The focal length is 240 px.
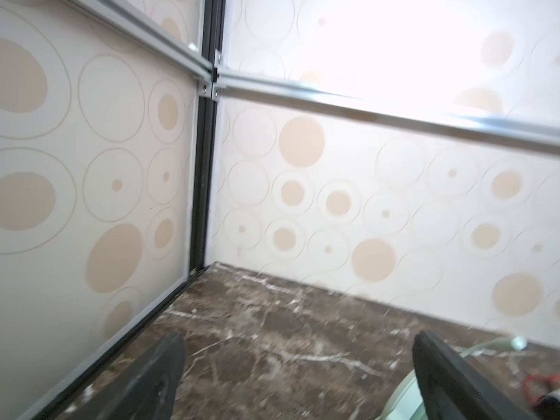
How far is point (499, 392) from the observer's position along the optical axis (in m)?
0.056

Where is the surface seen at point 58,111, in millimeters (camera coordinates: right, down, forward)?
(-243, -102, 280)

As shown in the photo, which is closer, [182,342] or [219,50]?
[182,342]

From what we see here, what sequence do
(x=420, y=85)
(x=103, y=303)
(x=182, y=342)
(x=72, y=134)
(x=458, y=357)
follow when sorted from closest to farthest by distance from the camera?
(x=458, y=357), (x=182, y=342), (x=72, y=134), (x=103, y=303), (x=420, y=85)

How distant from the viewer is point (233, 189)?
23.04 inches

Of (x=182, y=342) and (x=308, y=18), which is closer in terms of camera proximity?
(x=182, y=342)

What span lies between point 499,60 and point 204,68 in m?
0.572

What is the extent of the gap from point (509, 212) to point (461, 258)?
0.134 m

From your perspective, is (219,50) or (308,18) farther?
(219,50)

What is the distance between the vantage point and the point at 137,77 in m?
0.368

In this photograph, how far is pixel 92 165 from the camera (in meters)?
0.331

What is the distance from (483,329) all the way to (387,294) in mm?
227

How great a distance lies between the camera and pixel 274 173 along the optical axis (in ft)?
1.829

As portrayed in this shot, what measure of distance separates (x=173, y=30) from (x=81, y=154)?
0.255 meters

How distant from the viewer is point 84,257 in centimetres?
34.7

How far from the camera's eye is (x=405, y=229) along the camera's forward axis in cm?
52.8

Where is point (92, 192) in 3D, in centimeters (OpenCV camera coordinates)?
(-25.2, -2.2, 33.9)

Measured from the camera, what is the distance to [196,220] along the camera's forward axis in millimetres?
592

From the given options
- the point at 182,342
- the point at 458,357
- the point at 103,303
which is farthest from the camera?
the point at 103,303

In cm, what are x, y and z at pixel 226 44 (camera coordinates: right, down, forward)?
(-11.1, -32.9, 51.2)

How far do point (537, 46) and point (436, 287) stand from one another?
19.35 inches

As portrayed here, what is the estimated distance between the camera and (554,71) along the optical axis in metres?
0.402

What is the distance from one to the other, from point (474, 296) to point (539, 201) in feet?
0.777
